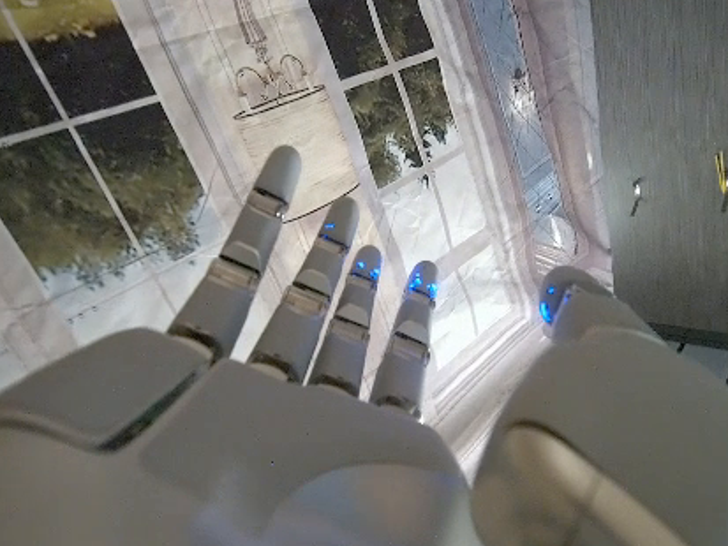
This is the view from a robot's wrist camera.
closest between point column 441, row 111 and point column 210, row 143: point column 210, row 143
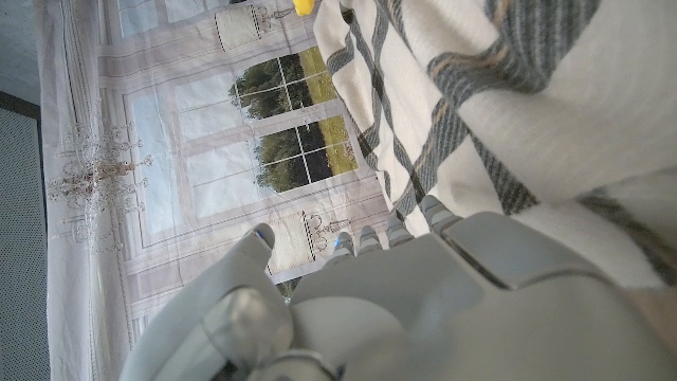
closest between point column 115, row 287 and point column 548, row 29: point column 548, row 29
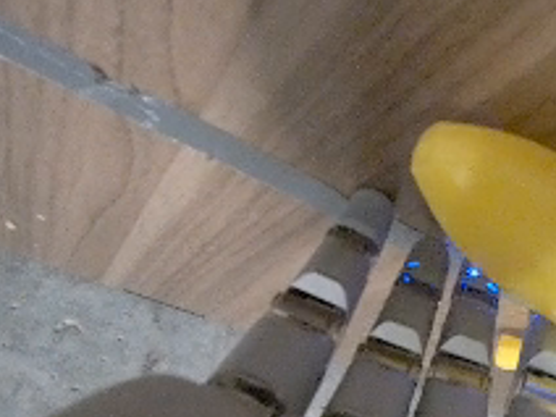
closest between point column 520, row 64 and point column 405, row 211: point column 520, row 64
